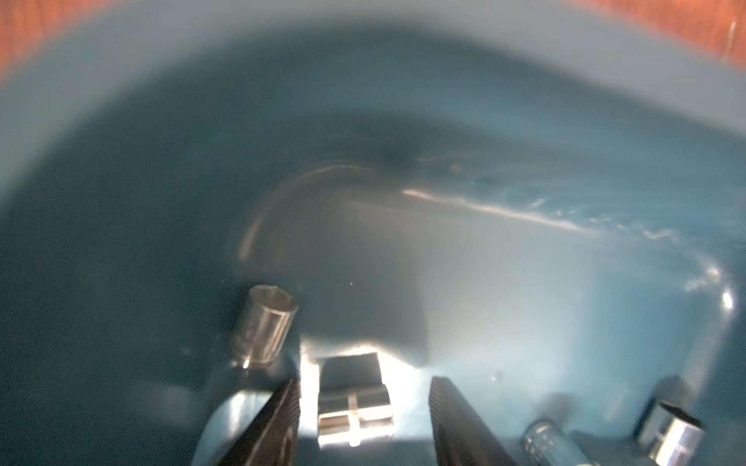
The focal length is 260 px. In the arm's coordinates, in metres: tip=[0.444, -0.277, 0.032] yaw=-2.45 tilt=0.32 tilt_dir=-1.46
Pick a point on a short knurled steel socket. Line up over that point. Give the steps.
Short knurled steel socket: at (354, 416)
Going straight down, the gripper lands at: (364, 365)
Gap right in the image ~ -0.005 m
Gap up in the image ~ -0.011 m
Image right, in the arm's axes = (cos(yaw), sin(yaw)) = (cos(-2.45), sin(-2.45)) = (-0.770, -0.638)
Image up, in the arm's axes = (-sin(yaw), cos(yaw)) = (0.638, -0.770)
Move = gap right * image right + gap up * image up = -0.005 * (-0.770, -0.638) + (-0.011) * (0.638, -0.770) = (-0.003, 0.012) m
New position = tip + move = (0.444, -0.277) + (-0.003, 0.012) = (0.441, -0.265) m
Length of the move = sqrt((-0.003)**2 + 0.012**2) = 0.012 m
Lined up before the move (within 0.02 m)? 0.012 < 0.02, so yes
